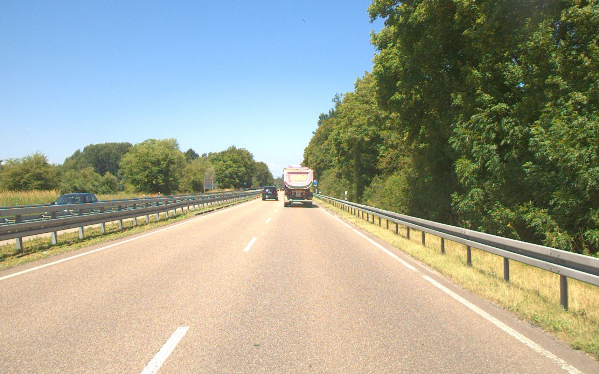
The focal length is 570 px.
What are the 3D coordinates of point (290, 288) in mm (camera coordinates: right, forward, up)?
(-139, 9046, -1544)

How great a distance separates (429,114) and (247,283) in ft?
61.7

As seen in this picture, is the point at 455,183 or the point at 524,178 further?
the point at 455,183

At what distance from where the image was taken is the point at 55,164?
203 feet

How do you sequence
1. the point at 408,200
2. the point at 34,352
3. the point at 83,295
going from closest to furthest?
the point at 34,352
the point at 83,295
the point at 408,200

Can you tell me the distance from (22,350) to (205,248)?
9516 mm

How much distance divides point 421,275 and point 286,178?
120 feet

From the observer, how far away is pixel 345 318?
6840mm

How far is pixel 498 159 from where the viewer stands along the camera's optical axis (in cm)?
1759

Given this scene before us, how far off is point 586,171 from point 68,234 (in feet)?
49.7

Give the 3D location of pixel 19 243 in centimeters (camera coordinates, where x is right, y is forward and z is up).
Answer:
(-749, 1522, -144)

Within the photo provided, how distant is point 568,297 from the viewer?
27.1 feet

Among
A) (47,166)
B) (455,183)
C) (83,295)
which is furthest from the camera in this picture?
(47,166)

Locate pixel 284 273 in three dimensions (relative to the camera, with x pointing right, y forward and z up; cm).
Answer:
(-28, 1053, -153)

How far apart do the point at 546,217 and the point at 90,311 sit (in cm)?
974

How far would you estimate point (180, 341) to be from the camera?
584 cm

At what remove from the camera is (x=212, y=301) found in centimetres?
789

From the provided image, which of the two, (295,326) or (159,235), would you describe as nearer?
(295,326)

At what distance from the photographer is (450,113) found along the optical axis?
70.4 feet

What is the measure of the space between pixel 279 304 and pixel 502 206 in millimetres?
9028

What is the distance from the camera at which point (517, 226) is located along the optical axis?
15317 millimetres

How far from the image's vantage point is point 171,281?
9484mm

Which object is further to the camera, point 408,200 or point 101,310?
point 408,200
